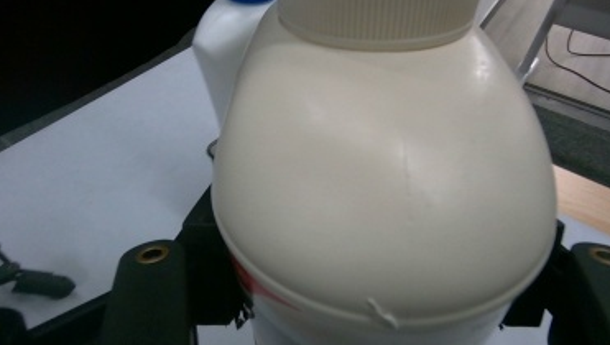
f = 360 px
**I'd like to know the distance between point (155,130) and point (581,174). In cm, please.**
around 134.9 cm

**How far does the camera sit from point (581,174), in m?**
around 1.178 m

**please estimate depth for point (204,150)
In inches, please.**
around 17.2 in

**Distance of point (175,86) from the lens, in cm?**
around 51.8 cm

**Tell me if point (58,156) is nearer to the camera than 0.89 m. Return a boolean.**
true

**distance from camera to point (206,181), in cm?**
around 40.7 cm

